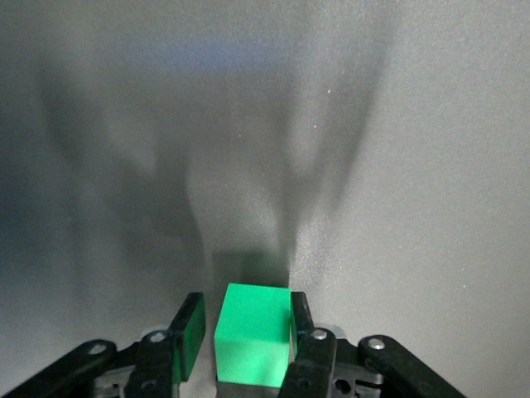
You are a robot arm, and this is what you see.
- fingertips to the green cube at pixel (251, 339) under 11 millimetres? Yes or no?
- no
